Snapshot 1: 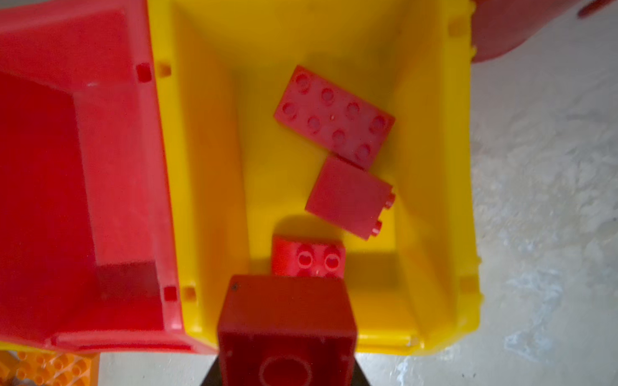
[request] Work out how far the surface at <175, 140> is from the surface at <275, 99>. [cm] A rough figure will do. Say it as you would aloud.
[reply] Eight centimetres
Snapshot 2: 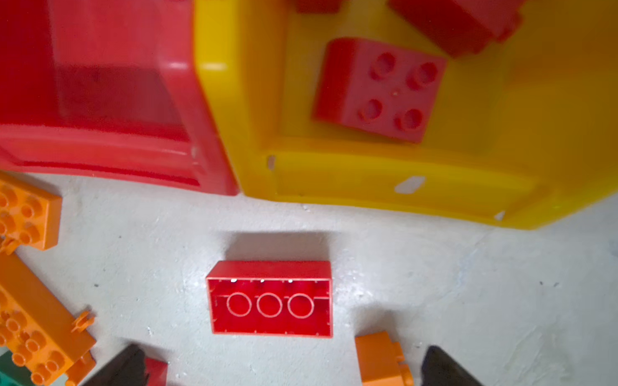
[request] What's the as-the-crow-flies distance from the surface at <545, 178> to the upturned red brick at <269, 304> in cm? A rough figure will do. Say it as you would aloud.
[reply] Twelve centimetres
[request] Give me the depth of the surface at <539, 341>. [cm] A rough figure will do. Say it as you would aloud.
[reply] Sixteen centimetres
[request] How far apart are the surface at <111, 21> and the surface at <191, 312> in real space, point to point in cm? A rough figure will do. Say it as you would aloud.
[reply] Sixteen centimetres
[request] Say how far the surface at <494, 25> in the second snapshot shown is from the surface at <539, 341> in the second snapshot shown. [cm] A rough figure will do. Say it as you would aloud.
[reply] Sixteen centimetres
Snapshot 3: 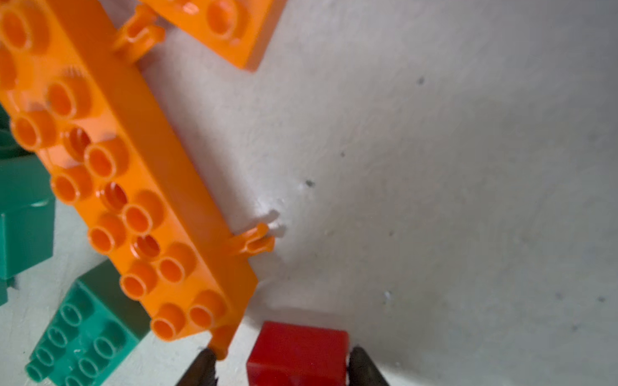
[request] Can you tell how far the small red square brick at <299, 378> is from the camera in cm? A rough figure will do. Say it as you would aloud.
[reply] Eight centimetres
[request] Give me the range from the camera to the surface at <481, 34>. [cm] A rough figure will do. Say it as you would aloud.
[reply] Seven centimetres
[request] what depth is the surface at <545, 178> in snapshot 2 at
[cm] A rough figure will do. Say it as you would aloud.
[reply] Eleven centimetres
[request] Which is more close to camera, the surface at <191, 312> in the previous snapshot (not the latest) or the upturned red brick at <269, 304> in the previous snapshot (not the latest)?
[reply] The upturned red brick at <269, 304> in the previous snapshot (not the latest)
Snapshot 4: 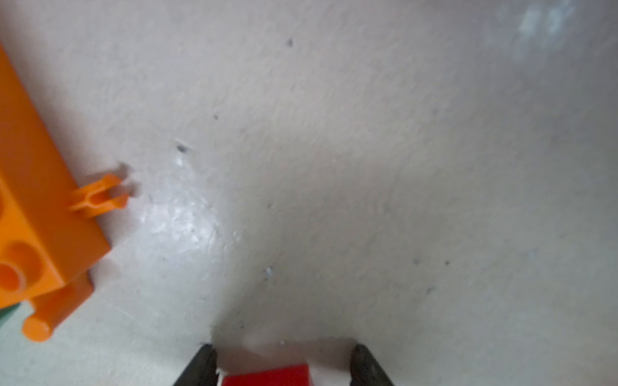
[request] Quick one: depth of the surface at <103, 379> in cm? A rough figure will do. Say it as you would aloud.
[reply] Ten centimetres
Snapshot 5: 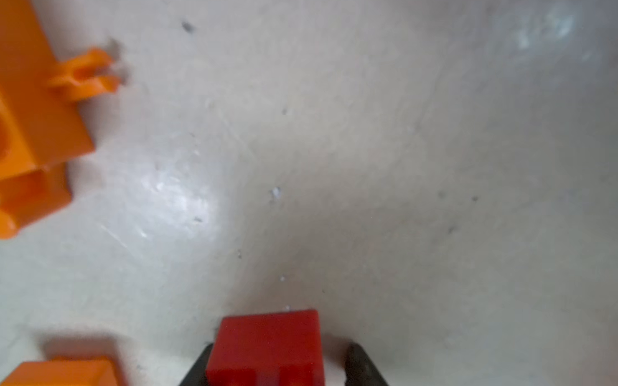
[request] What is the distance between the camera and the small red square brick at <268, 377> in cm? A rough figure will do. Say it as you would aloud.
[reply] Seven centimetres
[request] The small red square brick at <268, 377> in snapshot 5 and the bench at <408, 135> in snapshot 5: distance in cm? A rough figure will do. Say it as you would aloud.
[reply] Seven centimetres
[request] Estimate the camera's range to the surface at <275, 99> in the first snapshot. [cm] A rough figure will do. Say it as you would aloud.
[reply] Eighteen centimetres
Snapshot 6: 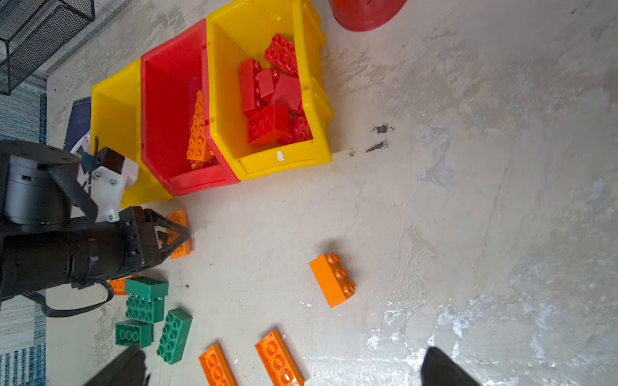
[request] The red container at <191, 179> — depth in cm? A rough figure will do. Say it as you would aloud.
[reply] Thirty-seven centimetres
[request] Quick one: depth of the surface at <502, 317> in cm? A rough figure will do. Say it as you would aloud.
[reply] Twenty-five centimetres
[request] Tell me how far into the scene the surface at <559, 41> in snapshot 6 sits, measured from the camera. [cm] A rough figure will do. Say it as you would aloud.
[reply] Twenty-seven centimetres
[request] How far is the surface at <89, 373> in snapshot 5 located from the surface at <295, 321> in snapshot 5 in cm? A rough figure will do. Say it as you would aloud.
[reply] Seven centimetres
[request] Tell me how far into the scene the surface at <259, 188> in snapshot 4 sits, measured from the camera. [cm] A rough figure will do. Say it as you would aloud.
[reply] Eight centimetres
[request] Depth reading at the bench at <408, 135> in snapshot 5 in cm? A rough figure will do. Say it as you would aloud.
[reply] Eight centimetres
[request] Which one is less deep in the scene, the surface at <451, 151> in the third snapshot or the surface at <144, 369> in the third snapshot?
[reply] The surface at <451, 151> in the third snapshot
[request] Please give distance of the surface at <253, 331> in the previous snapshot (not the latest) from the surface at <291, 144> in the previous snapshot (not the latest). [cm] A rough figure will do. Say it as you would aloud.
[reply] Five centimetres
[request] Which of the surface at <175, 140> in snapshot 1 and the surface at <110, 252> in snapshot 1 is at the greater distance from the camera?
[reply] The surface at <110, 252> in snapshot 1
